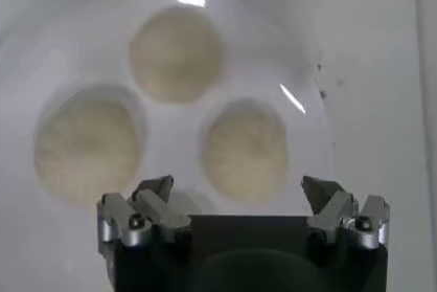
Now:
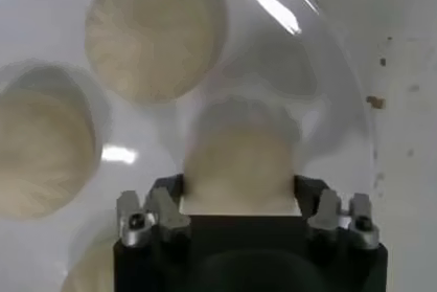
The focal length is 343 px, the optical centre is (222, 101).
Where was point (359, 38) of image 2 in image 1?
[304, 53]
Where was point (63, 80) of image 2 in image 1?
[107, 94]
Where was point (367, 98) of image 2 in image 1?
[315, 92]
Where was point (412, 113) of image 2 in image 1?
[344, 100]
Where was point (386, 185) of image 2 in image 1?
[336, 151]
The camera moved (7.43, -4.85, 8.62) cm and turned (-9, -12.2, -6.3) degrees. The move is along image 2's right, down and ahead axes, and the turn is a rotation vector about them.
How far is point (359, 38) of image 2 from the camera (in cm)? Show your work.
Match in image 1: (304, 53)
Lens distortion: small
Without the rotation = (304, 53) rotated by (9, 12.2, 6.3) degrees = (400, 5)
Shift in x = 400 - 359 = 41 px
Pixels from centre = 400 - 222 = 178 px
Depth = (focal length * move right - pixels from centre * move ahead) / shift = (343 * 7.43 - 178 * 8.62) / 41 = (2548.49 - 1534.36) / 41 = 1014.13 / 41 = 24.7 cm
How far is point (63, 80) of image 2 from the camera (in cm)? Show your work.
Match in image 1: (107, 94)
Lens distortion: small
Without the rotation = (107, 94) rotated by (9, 12.2, 6.3) degrees = (187, 33)
Shift in x = 187 - 63 = 124 px
Pixels from centre = 187 - 222 = -35 px
Depth = (focal length * move right - pixels from centre * move ahead) / shift = (343 * 7.43 - (-35) * 8.62) / 124 = (2548.49 - (-301.7)) / 124 = 2850.19 / 124 = 23.0 cm
